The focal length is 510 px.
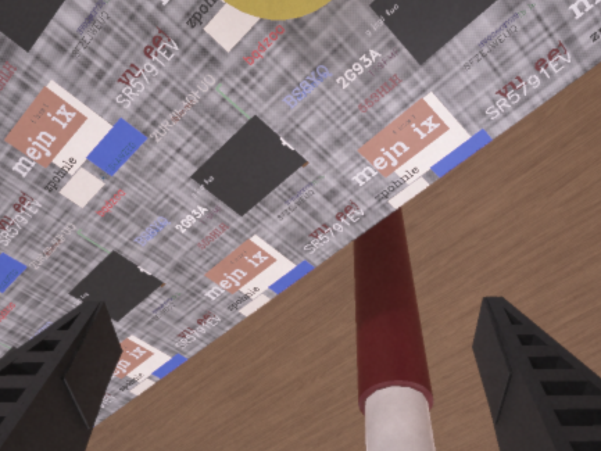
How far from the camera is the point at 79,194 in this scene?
18.42 inches

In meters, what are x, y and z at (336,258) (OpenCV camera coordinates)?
(0.108, 0.097, 1.492)

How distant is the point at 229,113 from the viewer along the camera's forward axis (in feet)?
1.343

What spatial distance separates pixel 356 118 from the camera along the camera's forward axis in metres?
0.404

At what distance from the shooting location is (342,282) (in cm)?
154.7

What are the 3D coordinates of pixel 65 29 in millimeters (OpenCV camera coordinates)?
(-168, -141, 379)

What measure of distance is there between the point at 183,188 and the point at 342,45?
187 millimetres

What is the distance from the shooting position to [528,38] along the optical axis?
0.356 meters

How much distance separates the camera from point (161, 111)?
1.355ft

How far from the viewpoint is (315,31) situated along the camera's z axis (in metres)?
0.366

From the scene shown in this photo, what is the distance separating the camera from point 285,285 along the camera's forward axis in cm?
52.0

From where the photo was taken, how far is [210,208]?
18.42 inches

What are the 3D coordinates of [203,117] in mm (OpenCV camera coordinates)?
(-77, -87, 413)
